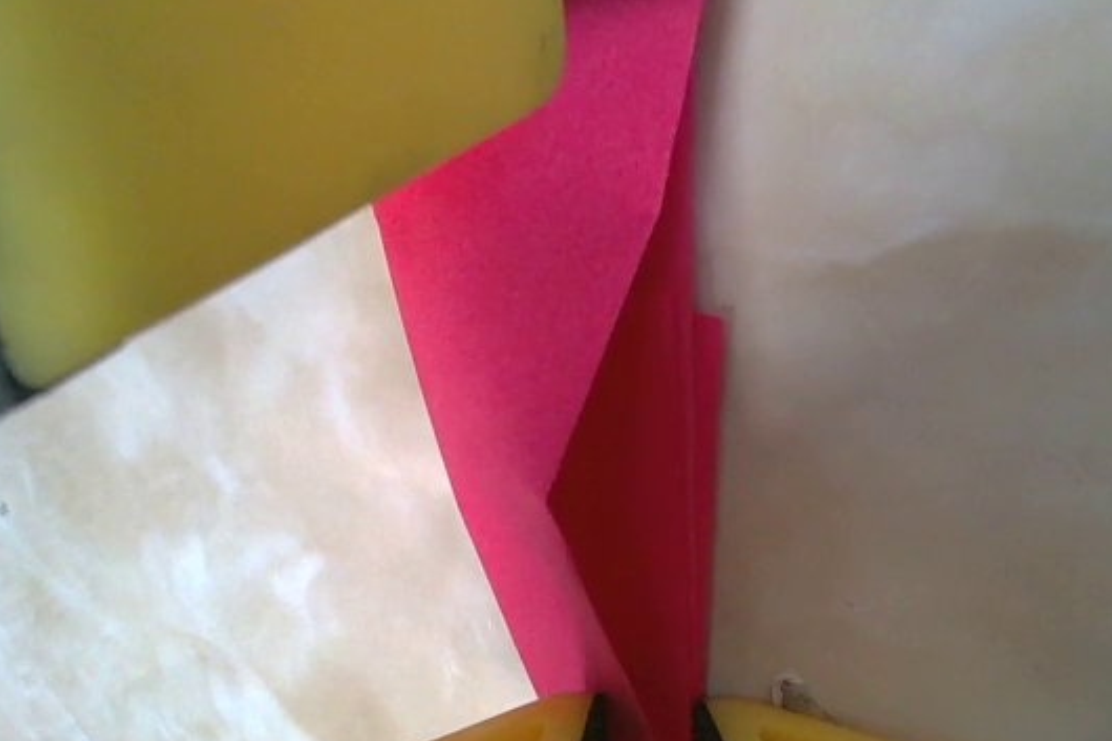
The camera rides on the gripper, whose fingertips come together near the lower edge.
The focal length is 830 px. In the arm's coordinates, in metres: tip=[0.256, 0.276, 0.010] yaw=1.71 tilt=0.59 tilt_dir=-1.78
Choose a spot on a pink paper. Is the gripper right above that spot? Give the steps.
Pink paper: at (611, 433)
Spot straight below the gripper: (658, 732)
Error right in the image ≈ -0.005 m
Error up in the image ≈ 0.035 m
Image right, in the arm's axes = (cos(yaw), sin(yaw)) = (cos(1.71), sin(1.71)) = (-0.139, 0.990)
Image up, in the arm's axes = (-sin(yaw), cos(yaw)) = (-0.990, -0.139)
Move = error right × image right + error up × image up = -0.005 × (-0.139, 0.990) + 0.035 × (-0.990, -0.139) = (-0.034, -0.010) m
Goal = tip + move = (0.256, 0.276) + (-0.034, -0.010) = (0.222, 0.266) m
Length of the move = √((-0.034)² + (-0.010)²) = 0.035 m
Lined up (within 0.02 m)? 0.035 ≥ 0.02, so no
